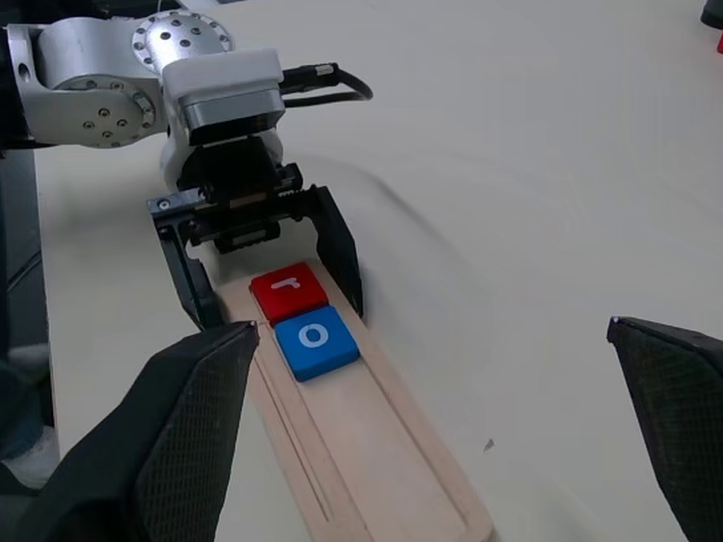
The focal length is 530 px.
**Question:** which way does the wooden tray at x=394, y=513 move in the image to get to the red block at x=290, y=291, up or down?
**Answer:** up

**Question:** Does the red block at x=290, y=291 measure over 70 mm across? (yes/no)
**Answer:** no

